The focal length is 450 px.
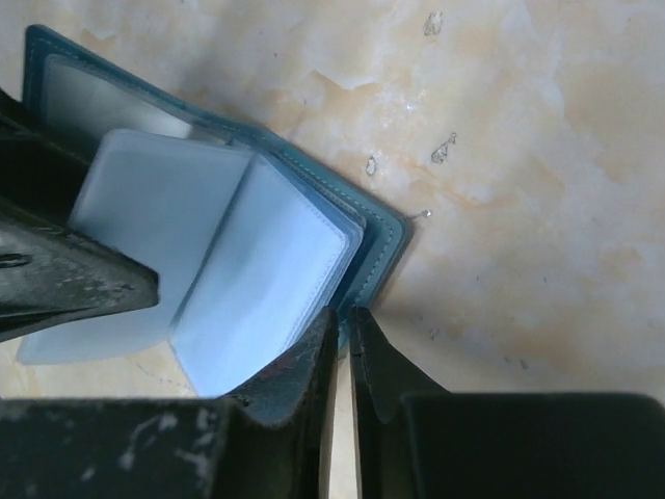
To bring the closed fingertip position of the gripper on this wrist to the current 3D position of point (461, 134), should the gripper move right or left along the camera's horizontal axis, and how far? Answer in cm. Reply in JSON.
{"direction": "right", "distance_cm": 3.5}

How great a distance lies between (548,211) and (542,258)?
1.3cm

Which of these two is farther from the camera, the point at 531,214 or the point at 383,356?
the point at 531,214

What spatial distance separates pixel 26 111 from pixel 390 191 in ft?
0.410

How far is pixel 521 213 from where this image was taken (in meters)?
0.125

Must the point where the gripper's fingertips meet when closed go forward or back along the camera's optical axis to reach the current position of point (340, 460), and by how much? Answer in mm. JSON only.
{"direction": "back", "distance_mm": 44}

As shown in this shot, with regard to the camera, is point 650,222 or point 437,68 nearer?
point 650,222

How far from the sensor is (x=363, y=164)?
0.500 feet

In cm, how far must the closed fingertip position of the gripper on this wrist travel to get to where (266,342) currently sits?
3.5

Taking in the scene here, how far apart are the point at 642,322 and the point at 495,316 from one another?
3.8 cm

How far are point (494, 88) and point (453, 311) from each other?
6.7 cm

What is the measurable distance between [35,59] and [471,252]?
162 mm

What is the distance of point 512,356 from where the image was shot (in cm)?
12.9

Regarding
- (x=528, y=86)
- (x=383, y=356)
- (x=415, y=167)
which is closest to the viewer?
(x=383, y=356)

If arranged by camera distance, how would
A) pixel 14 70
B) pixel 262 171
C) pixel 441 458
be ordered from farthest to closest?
pixel 14 70
pixel 262 171
pixel 441 458

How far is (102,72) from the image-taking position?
0.544ft

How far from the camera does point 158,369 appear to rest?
222 millimetres

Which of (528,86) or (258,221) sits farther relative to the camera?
(258,221)

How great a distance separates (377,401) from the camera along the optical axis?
73 mm

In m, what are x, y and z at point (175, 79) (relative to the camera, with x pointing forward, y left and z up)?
(0.200, 0.069, 0.074)

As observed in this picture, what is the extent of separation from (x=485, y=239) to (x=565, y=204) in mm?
24

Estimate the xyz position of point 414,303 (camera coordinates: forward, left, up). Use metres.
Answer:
(0.146, -0.027, -0.018)

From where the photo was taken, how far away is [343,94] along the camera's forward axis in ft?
0.507

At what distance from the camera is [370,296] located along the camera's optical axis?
0.149 meters

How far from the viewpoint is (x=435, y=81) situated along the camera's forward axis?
5.37 inches

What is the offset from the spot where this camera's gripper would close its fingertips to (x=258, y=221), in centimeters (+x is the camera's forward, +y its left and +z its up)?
(1.7, 3.1, 3.1)

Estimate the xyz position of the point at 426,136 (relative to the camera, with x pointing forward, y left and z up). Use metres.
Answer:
(0.139, -0.030, 0.035)
